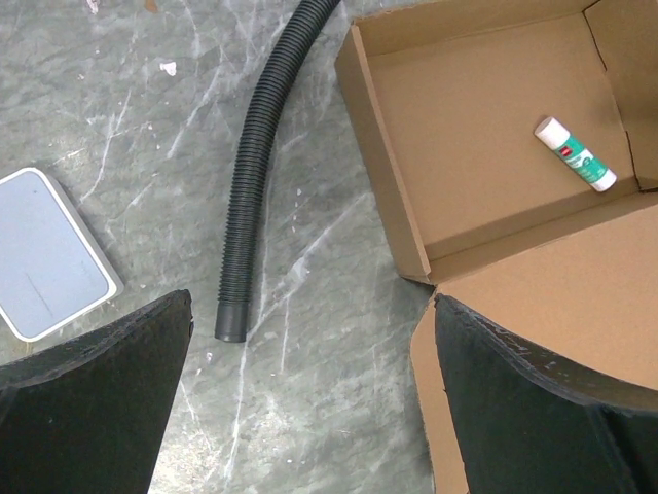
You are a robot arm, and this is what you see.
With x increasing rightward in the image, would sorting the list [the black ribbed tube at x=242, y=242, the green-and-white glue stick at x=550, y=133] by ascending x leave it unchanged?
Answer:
yes
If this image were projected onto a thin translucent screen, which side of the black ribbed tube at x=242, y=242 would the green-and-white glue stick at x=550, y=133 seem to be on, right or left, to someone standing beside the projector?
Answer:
right
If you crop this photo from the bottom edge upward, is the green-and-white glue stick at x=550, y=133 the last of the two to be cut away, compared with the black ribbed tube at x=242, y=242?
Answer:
yes
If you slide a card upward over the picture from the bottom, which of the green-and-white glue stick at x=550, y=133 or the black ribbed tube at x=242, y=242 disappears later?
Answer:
the green-and-white glue stick
